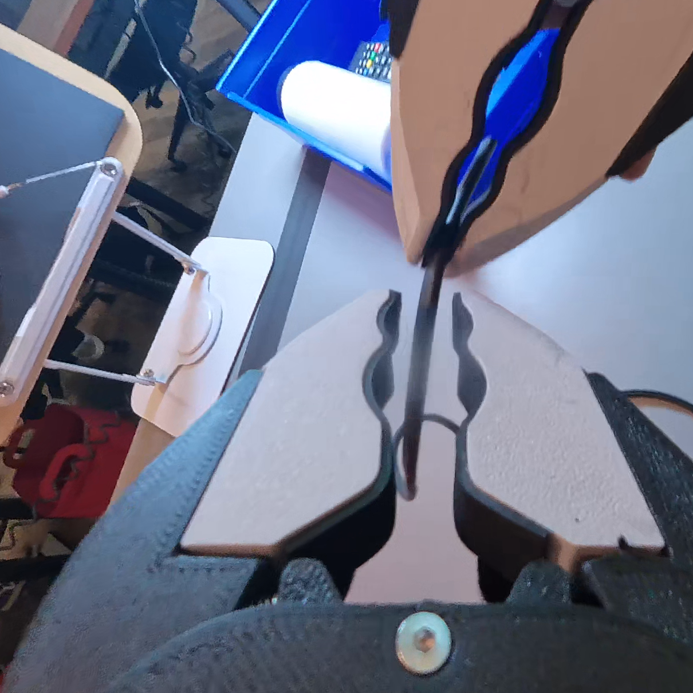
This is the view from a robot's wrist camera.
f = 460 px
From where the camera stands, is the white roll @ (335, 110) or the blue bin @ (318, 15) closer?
white roll

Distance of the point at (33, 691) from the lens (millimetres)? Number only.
57

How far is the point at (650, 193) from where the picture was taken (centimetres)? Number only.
26.9

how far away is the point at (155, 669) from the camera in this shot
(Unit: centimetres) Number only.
5.3

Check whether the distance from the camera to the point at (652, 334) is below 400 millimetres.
Yes.

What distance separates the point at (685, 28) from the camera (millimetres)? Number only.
89

